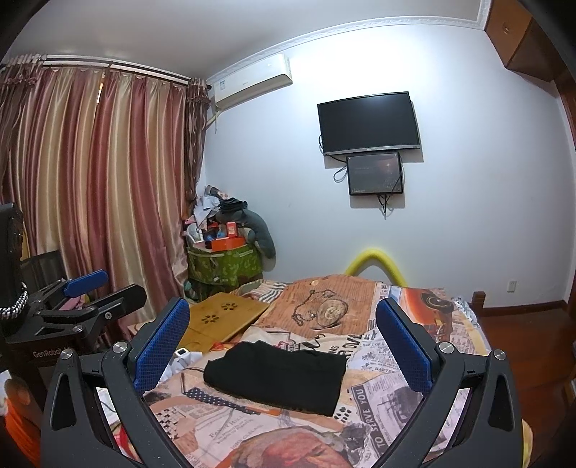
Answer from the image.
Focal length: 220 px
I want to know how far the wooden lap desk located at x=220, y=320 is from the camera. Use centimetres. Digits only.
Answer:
89.3
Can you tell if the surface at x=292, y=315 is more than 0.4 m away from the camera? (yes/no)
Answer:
Yes.
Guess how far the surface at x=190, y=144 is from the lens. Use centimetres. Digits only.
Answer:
200.5
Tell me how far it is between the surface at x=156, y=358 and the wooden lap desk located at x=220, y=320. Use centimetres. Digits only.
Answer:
89.1
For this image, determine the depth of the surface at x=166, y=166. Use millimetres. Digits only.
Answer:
1824
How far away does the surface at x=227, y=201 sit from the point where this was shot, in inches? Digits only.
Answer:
73.2
